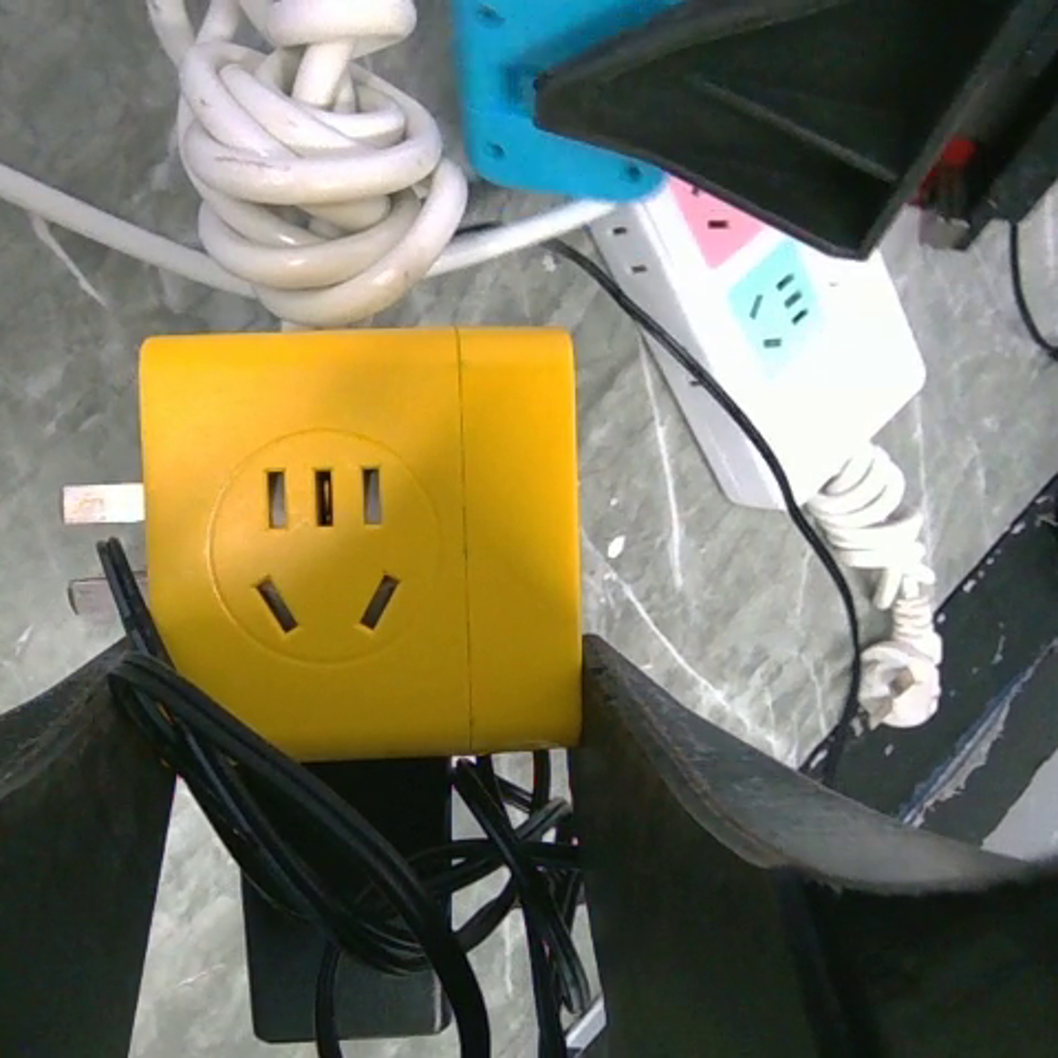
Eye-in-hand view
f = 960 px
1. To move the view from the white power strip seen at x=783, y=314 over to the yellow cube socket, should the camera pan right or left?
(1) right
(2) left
(2) left
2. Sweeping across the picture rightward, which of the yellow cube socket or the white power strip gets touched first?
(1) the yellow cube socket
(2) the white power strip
(1) the yellow cube socket
